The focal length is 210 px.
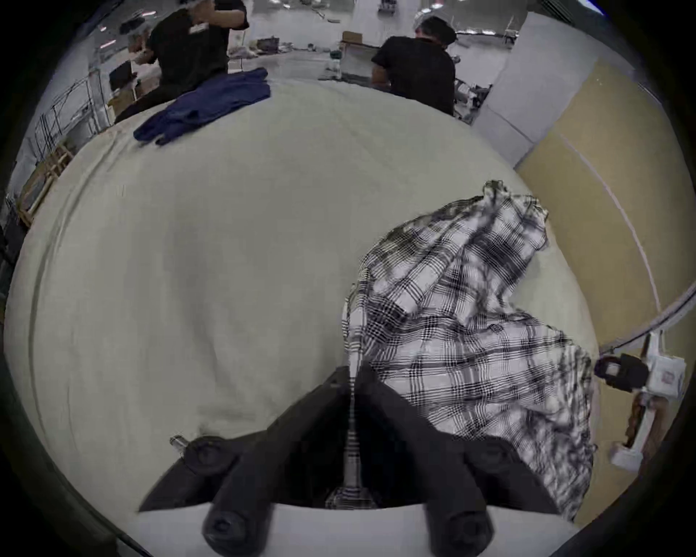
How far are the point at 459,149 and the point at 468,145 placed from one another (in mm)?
102

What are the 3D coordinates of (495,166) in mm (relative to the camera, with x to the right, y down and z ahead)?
(437, -335, 447)

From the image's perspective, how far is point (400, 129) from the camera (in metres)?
0.369

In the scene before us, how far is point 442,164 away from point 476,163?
175 mm

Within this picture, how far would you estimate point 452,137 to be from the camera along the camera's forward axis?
444 millimetres

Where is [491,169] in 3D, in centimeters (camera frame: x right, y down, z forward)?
(38.3, -29.3, 41.2)

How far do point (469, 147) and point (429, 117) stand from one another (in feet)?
0.556

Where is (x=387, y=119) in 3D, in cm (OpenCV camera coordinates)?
(9.3, -37.7, 38.6)

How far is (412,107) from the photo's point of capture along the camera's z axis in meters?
0.505

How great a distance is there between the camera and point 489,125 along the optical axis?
3.559 ft

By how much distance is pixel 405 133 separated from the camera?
0.362 m

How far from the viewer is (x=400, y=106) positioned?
1.576ft

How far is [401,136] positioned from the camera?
0.350 meters

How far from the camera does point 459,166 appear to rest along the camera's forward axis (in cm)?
34.9

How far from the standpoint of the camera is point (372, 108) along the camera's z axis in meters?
0.408

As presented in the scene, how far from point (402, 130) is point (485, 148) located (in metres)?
0.393
